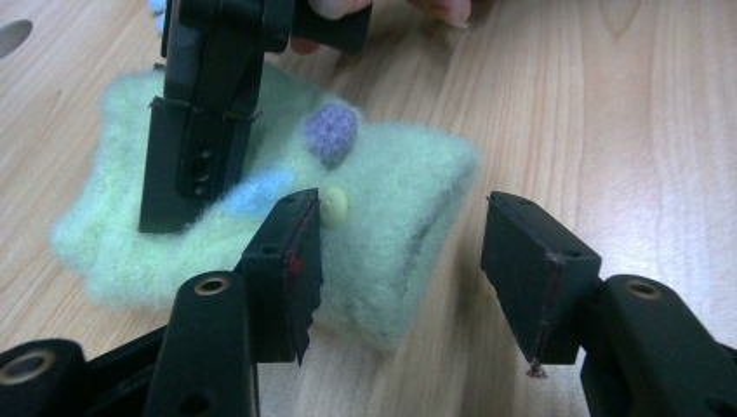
Looking at this photo, is pixel 411,157 farther from the camera than pixel 492,18?
No
Looking at this photo, is pixel 381,87 farther from the camera than pixel 501,231?
Yes
Looking at this photo, is pixel 202,131 farther from the camera than pixel 13,221?
No
So how far away from us is pixel 475,84 in this picture?
~15.1 cm
Tell me the distance between pixel 411,157 and pixel 475,84.
~7.6 cm
